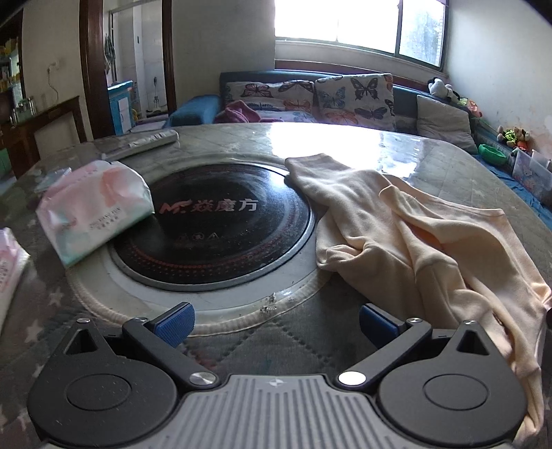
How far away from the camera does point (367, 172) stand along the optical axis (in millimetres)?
283

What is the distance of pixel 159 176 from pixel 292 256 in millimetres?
243

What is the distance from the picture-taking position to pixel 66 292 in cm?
17.3

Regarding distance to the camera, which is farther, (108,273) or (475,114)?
(475,114)

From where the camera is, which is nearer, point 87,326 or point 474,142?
point 87,326

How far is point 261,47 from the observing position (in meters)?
1.504

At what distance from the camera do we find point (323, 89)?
5.113ft

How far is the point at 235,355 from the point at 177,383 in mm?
94

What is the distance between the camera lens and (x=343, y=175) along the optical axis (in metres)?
0.300

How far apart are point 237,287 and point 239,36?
1.998m

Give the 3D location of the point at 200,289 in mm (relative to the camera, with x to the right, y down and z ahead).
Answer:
(-60, 37, 194)

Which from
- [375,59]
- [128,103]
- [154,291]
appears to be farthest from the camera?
[128,103]

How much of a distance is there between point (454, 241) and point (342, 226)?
4.38 inches

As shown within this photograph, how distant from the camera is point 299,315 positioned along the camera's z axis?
0.572ft

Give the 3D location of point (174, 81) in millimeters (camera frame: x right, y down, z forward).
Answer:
(-802, -1253, 1583)

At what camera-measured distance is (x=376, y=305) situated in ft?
0.573

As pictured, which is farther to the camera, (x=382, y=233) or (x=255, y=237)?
(x=255, y=237)

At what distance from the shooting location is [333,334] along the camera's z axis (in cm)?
16.3

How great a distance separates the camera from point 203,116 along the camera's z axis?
1153mm

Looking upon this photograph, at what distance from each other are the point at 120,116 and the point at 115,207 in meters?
3.213

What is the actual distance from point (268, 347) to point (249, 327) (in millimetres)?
20

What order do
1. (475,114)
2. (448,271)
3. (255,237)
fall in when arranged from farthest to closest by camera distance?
(475,114)
(255,237)
(448,271)

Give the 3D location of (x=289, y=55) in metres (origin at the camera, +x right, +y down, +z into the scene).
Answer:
(0.113, -1.812, 1.996)
